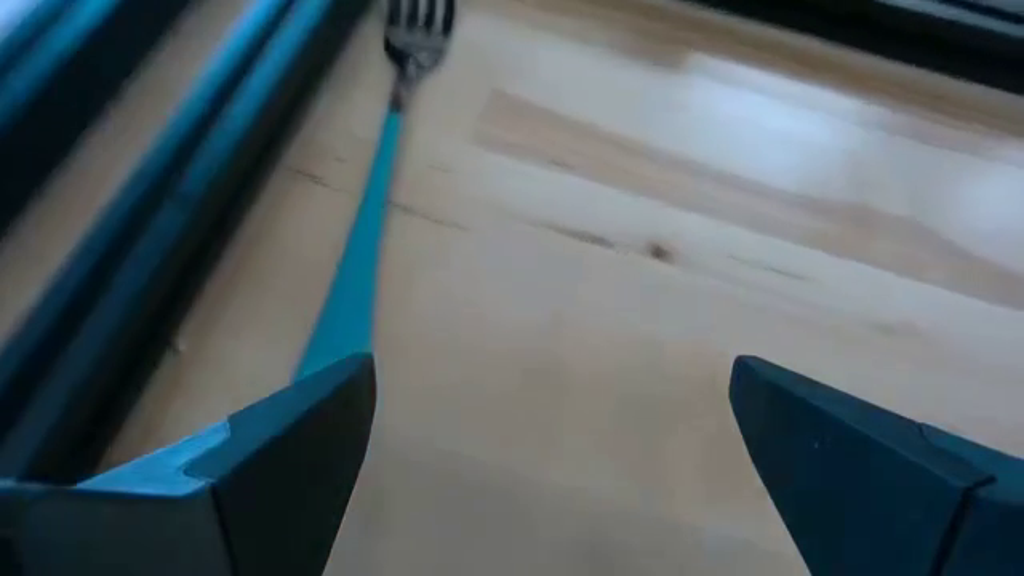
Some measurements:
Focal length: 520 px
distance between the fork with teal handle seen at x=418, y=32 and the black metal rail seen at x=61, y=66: 0.10m
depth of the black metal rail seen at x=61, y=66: 0.14m
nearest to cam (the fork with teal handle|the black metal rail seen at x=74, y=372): the black metal rail
